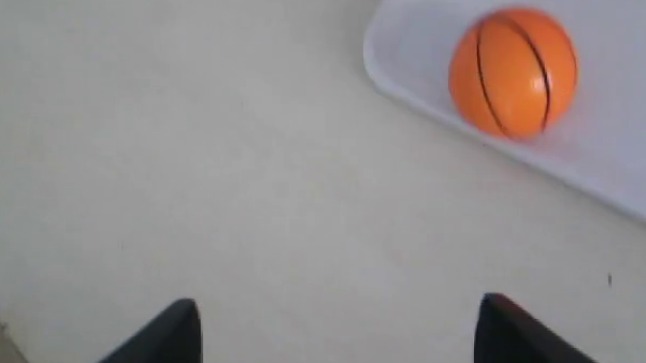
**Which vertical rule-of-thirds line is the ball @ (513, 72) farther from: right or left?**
Left.

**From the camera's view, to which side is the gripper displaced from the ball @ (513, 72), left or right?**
Left.

